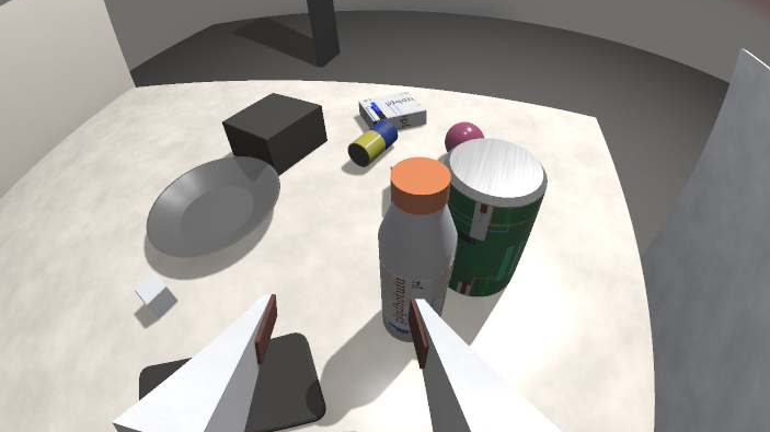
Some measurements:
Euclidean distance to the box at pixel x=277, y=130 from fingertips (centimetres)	27.1
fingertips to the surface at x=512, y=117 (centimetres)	42.9
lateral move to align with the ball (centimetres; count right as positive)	12.8
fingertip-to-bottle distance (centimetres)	5.0
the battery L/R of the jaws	right
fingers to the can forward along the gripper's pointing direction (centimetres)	4.3
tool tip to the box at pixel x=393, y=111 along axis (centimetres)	33.0
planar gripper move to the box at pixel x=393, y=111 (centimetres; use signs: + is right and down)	(6.4, -9.0)
